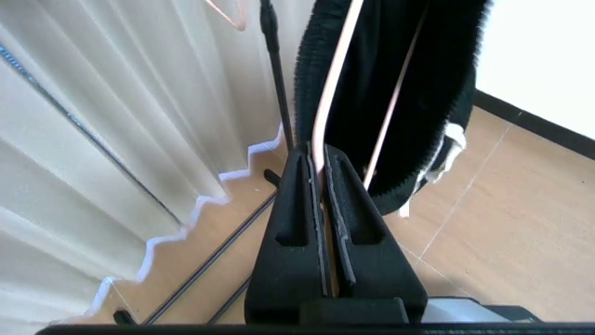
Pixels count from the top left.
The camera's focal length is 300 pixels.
Q1. Say the depth of the spot at pixel (214, 175). [millimeters] Roughly is fine. Write numbers in words.
A1. One thousand one hundred eighty-two millimetres.

Q2. Say the depth of the spot at pixel (569, 267). [millimeters] Roughly is fine. Write numbers in words.
A2. One thousand thirty-four millimetres.

Q3. Say the depth of the spot at pixel (520, 86). [millimeters] Roughly is fine. Write numbers in words.
A3. One thousand two hundred ninety-three millimetres.

Q4. Say the depth of the spot at pixel (230, 219). [millimeters] Roughly is fine. Write numbers in words.
A4. One thousand two hundred sixty-eight millimetres.

Q5. Say the depth of the spot at pixel (88, 242). [millimeters] Roughly is fine. Write numbers in words.
A5. Nine hundred millimetres.

Q6. Say the depth of the spot at pixel (521, 286). [millimeters] Roughly is fine. Write numbers in words.
A6. One thousand eighteen millimetres.

Q7. How far does the camera sit from the spot at pixel (244, 242) (millimeters)? Roughly is fine. Write numbers in words.
A7. One thousand two hundred two millimetres.

